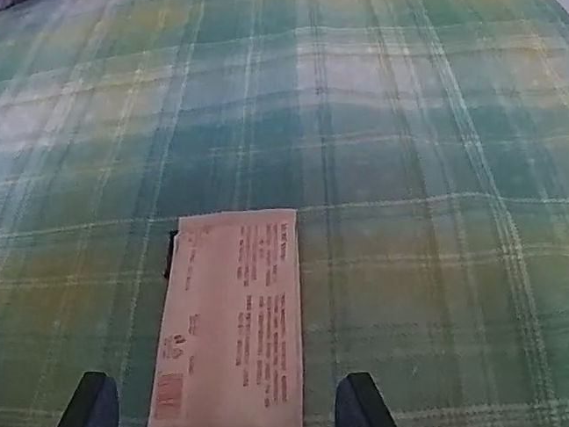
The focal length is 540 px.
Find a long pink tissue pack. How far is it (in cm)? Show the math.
Position in the image: (226, 393)
Opposite edges: (157, 357), (301, 357)
Span in the image = 301 - 157 = 144 px
Actual span ≈ 4.1 cm
Depth = focal length · actual span / span in the image = 540 · 4.1 / 144 = 15.4 cm
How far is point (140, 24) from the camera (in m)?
0.29
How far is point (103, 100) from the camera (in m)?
0.25
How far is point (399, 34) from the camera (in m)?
0.24
